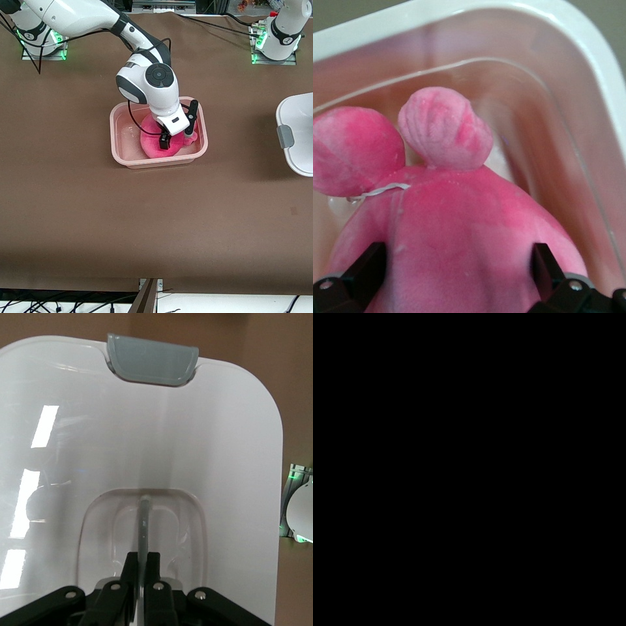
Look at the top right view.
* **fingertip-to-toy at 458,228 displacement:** left: 0.0 inches, up: 0.8 inches and back: 0.6 inches
